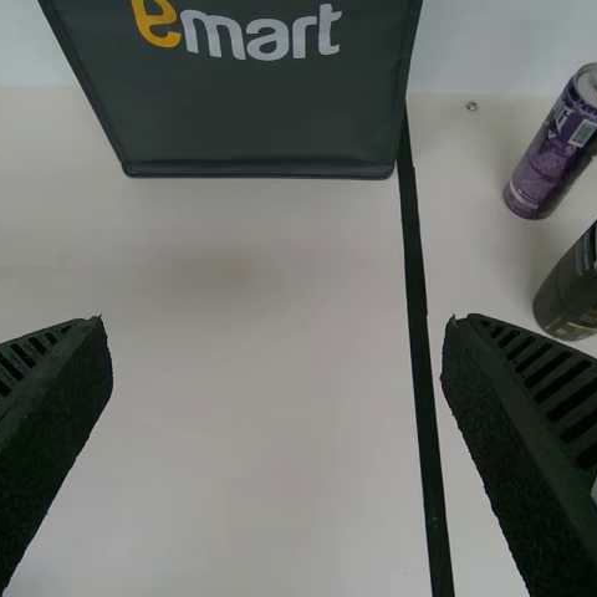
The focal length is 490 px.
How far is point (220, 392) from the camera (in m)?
0.433
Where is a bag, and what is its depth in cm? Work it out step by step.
Location: (250, 118)
Endpoints: (83, 90), (404, 90)
Size in the image = 404 - 83 = 321 px
Actual size ≈ 27.8 cm
Distance from the camera = focal length * actual size / size in the image = 490 * 27.8 / 321 = 42.4 cm
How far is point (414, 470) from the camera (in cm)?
40.8
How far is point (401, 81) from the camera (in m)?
0.418
